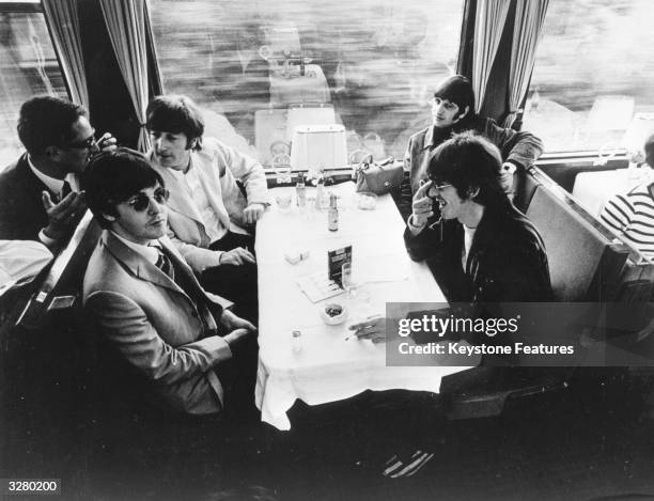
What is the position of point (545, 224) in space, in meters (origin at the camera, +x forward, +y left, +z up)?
(2.53, -1.18, 0.14)

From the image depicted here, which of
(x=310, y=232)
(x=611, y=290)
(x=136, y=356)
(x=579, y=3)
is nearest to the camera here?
(x=136, y=356)

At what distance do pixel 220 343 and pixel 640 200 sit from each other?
80.8 inches

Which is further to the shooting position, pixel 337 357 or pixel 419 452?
pixel 419 452

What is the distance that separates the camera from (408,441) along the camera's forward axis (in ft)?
7.24

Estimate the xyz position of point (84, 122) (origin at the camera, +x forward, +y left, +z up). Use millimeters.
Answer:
(2371, 1224, 648)

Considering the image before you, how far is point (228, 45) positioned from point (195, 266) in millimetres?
1523

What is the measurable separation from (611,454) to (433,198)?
1.48 metres

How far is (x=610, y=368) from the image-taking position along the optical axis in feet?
8.11

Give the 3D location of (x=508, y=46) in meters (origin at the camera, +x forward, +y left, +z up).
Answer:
(3.09, -1.19, 1.34)

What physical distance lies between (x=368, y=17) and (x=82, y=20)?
67.6 inches

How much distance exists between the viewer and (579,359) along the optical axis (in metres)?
2.10

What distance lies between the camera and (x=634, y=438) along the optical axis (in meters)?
2.28

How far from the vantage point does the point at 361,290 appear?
2061mm

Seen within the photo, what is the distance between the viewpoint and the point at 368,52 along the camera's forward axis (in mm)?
3193

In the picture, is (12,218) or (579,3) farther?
(579,3)

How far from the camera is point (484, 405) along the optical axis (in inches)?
76.9

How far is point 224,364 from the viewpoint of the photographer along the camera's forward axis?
211 centimetres

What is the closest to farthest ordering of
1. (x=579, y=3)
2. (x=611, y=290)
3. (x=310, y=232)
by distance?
1. (x=611, y=290)
2. (x=310, y=232)
3. (x=579, y=3)

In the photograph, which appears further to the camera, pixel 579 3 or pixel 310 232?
pixel 579 3

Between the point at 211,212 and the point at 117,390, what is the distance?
126 cm

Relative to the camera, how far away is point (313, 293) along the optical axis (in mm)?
2041

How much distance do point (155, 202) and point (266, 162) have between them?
160 centimetres
